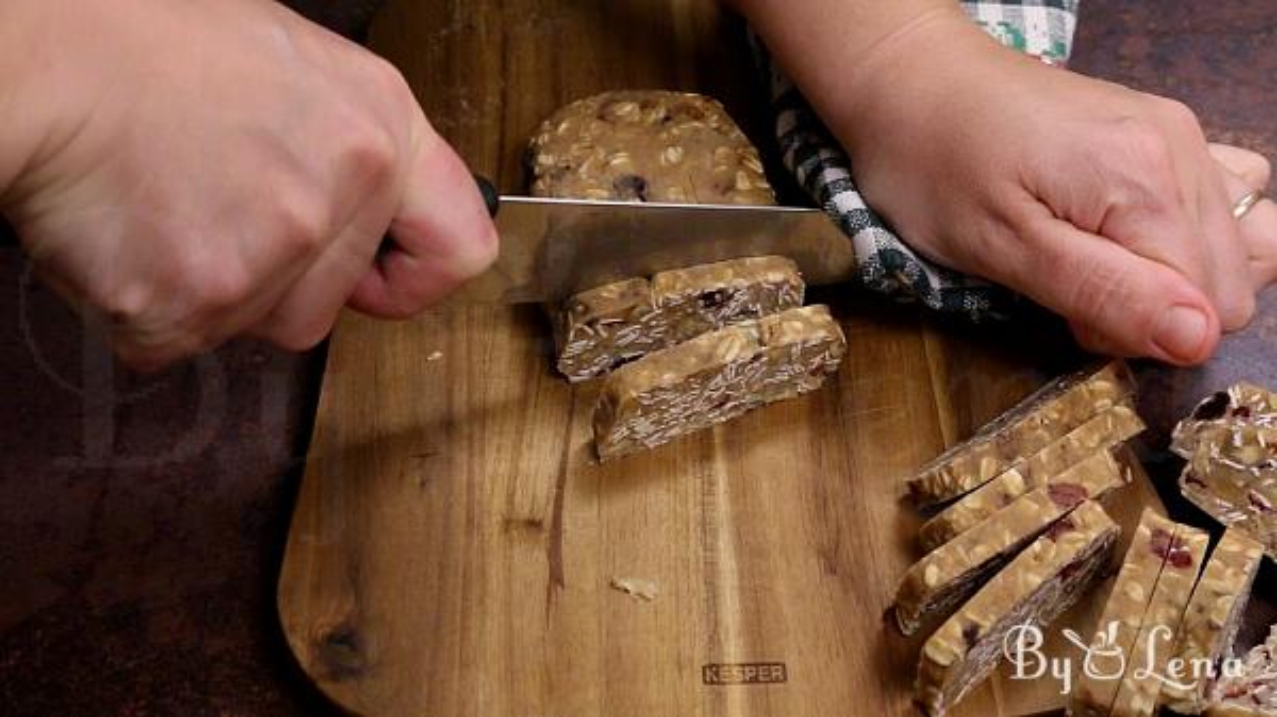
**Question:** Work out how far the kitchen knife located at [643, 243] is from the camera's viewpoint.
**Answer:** 0.889 m from the camera.

